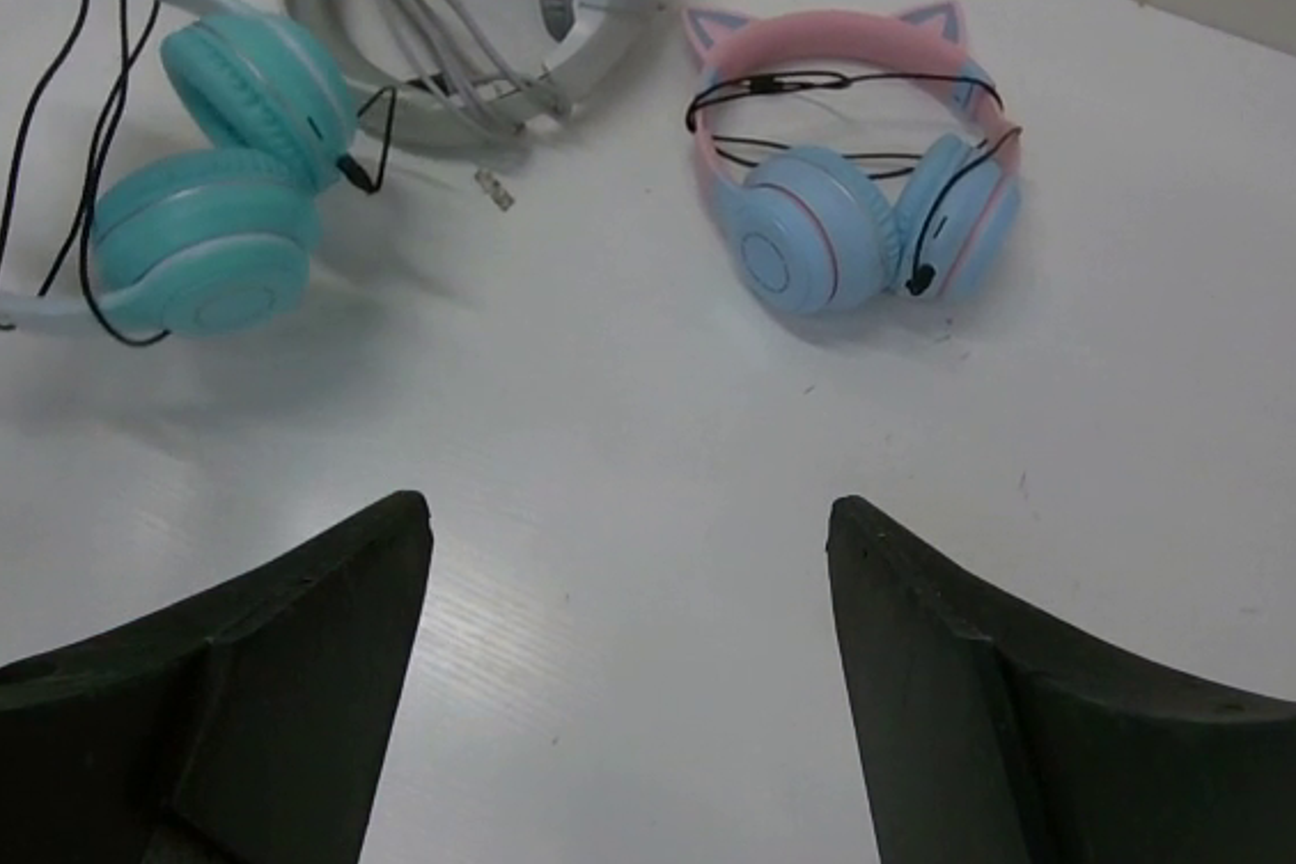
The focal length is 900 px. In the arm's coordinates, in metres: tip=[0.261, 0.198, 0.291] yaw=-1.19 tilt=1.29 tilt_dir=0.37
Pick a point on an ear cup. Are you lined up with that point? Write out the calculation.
Ear cup: at (255, 79)
Going straight down, the gripper lands at: (631, 692)
Offset right in the image ≈ -0.157 m
Offset up in the image ≈ 0.222 m
Image right, in the arm's axes = (cos(yaw), sin(yaw)) = (cos(-1.19), sin(-1.19)) = (0.372, -0.928)
Image up, in the arm's axes = (-sin(yaw), cos(yaw)) = (0.928, 0.372)
Move = offset right * image right + offset up * image up = -0.157 * (0.372, -0.928) + 0.222 * (0.928, 0.372) = (0.148, 0.228) m
Goal = tip + move = (0.261, 0.198) + (0.148, 0.228) = (0.409, 0.426) m
Distance to move = sqrt(0.148^2 + 0.228^2) = 0.272 m
Lined up (within 0.02 m)? 0.272 >= 0.02, so no
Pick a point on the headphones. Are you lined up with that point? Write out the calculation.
Headphones: at (820, 244)
Going straight down, the gripper lands at: (631, 692)
Offset right in the image ≈ 0.085 m
Offset up in the image ≈ 0.192 m
Image right, in the arm's axes = (cos(yaw), sin(yaw)) = (cos(-1.19), sin(-1.19)) = (0.372, -0.928)
Image up, in the arm's axes = (-sin(yaw), cos(yaw)) = (0.928, 0.372)
Move = offset right * image right + offset up * image up = 0.085 * (0.372, -0.928) + 0.192 * (0.928, 0.372) = (0.210, -0.007) m
Goal = tip + move = (0.261, 0.198) + (0.210, -0.007) = (0.471, 0.191) m
Distance to move = sqrt(0.210^2 + (-0.007)^2) = 0.210 m
Lined up (within 0.02 m)? 0.210 >= 0.02, so no
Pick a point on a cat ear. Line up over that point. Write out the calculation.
Cat ear: at (709, 26)
Going straight down, the gripper lands at: (631, 692)
Offset right in the image ≈ 0.039 m
Offset up in the image ≈ 0.366 m
Image right, in the arm's axes = (cos(yaw), sin(yaw)) = (cos(-1.19), sin(-1.19)) = (0.372, -0.928)
Image up, in the arm's axes = (-sin(yaw), cos(yaw)) = (0.928, 0.372)
Move = offset right * image right + offset up * image up = 0.039 * (0.372, -0.928) + 0.366 * (0.928, 0.372) = (0.354, 0.100) m
Goal = tip + move = (0.261, 0.198) + (0.354, 0.100) = (0.615, 0.298) m
Distance to move = sqrt(0.354^2 + 0.100^2) = 0.368 m
Already lined up (within 0.02 m)? 0.368 >= 0.02, so no
